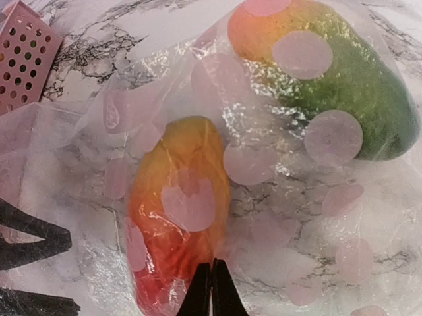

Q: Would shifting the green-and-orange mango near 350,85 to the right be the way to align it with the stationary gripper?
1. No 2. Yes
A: 1. No
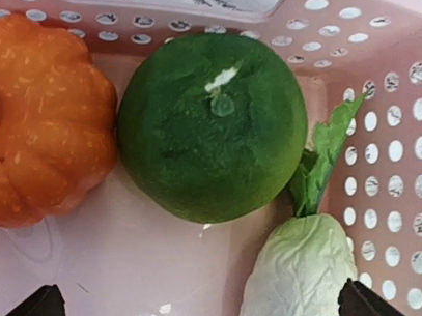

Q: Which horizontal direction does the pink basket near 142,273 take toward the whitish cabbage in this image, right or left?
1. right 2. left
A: 1. right
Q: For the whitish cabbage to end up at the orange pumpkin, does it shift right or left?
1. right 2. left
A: 2. left
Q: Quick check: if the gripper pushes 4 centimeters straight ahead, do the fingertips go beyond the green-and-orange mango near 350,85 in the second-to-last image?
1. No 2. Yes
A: 2. Yes
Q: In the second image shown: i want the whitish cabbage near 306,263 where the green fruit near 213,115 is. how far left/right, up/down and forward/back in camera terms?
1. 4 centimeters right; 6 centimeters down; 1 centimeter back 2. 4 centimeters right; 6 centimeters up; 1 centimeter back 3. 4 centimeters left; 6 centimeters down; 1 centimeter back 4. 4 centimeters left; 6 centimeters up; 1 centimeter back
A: 4. 4 centimeters left; 6 centimeters up; 1 centimeter back
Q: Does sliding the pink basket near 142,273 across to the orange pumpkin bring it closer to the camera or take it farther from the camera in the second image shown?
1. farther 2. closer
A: 2. closer
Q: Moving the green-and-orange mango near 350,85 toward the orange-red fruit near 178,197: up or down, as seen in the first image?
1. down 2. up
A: 1. down
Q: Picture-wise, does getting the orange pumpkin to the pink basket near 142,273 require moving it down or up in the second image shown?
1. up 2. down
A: 2. down
